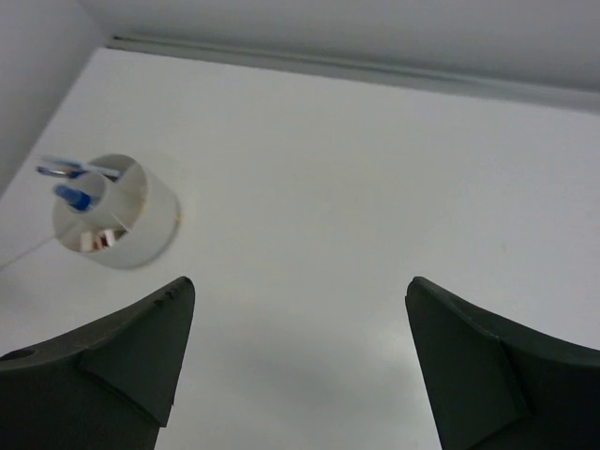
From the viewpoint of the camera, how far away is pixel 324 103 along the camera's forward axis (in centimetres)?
58.5

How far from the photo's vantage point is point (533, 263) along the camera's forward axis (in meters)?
0.432

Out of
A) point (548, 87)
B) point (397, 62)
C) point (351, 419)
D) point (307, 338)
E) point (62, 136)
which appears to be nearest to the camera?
point (351, 419)

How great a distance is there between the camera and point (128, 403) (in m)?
0.093

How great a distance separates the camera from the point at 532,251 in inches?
17.20

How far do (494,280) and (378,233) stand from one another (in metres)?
0.149

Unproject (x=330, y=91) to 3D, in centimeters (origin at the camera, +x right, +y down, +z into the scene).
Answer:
(4.2, -21.9, 59.3)

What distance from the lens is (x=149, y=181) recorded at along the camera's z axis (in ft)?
1.603

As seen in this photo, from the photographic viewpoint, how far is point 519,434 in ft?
0.237

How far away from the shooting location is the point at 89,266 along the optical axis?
22.40 inches

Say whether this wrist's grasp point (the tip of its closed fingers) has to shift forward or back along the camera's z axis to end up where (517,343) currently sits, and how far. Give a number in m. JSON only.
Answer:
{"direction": "back", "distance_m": 0.070}

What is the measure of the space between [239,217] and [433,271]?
10.94 inches

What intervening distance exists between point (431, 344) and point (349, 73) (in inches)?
22.51

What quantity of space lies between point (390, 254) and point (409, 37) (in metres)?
0.339

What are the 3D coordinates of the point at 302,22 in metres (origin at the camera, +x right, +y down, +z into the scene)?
(-0.004, -0.340, 0.609)

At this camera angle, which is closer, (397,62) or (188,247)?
(188,247)

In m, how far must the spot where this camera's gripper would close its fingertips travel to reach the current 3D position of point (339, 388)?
0.327

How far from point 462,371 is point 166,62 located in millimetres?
772

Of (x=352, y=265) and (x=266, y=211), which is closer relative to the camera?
(x=352, y=265)

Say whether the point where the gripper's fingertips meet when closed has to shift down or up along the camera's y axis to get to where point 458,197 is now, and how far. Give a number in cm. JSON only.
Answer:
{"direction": "up", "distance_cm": 6.3}

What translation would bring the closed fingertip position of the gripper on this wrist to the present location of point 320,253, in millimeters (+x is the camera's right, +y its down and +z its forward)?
(23, 12, 346)

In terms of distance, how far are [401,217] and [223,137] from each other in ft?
1.041

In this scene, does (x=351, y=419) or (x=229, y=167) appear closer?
(x=351, y=419)

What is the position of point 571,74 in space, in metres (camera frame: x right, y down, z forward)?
(0.374, -0.215, 0.511)

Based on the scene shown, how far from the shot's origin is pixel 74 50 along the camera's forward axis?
2.668 feet

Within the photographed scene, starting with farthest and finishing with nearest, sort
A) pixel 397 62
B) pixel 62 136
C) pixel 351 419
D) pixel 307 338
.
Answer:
pixel 62 136, pixel 397 62, pixel 307 338, pixel 351 419

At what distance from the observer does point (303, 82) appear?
0.612 m
